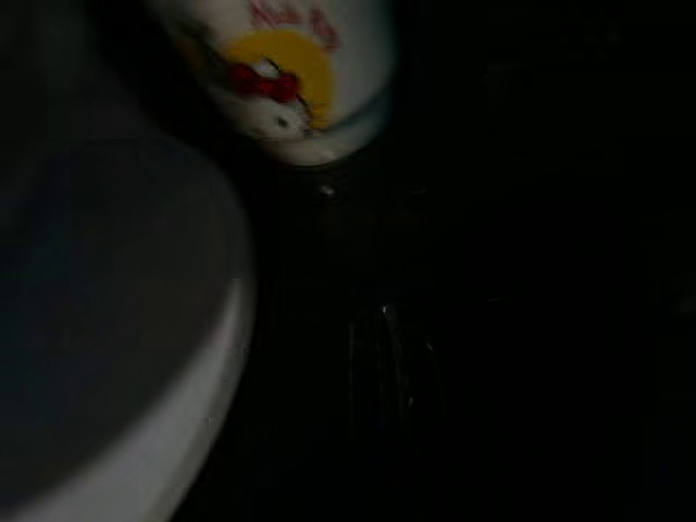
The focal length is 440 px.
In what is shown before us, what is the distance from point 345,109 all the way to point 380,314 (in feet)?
0.34

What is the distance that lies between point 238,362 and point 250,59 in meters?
0.10

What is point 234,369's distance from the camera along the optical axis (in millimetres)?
143

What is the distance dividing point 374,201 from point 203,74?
0.254 feet

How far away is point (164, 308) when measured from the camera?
0.15 metres

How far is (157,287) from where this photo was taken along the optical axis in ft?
0.49

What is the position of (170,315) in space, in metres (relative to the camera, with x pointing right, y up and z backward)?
(-0.059, -0.018, -0.144)

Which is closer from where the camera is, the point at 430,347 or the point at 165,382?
the point at 430,347

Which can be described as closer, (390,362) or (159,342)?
(390,362)

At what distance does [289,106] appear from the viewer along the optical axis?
0.16 meters

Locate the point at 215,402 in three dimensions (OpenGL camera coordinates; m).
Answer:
(-0.041, -0.043, -0.135)

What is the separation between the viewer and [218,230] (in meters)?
0.17

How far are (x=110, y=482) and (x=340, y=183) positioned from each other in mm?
128

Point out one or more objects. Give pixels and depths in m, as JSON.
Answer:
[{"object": "cup", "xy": [287, 65], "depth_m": 0.148}]

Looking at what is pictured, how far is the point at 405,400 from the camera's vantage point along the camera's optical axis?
0.08m

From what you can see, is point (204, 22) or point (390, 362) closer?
point (390, 362)

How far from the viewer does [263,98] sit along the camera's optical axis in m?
0.16

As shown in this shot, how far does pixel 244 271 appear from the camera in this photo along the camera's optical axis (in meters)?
0.16
